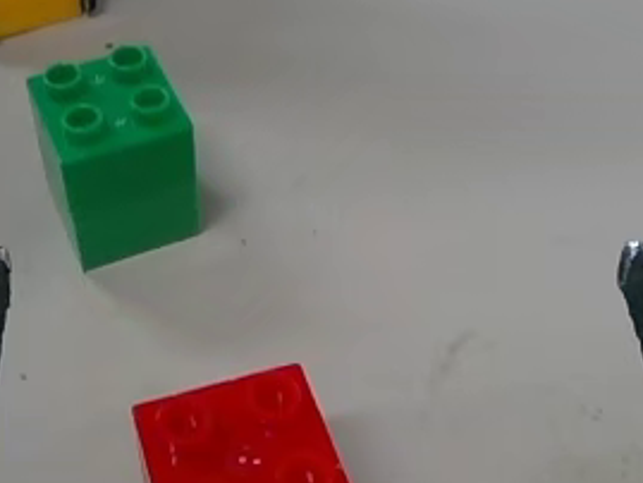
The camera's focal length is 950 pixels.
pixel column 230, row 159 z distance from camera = 0.25 metres
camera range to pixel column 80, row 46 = 0.27 metres
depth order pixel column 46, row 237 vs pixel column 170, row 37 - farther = pixel column 170, row 37
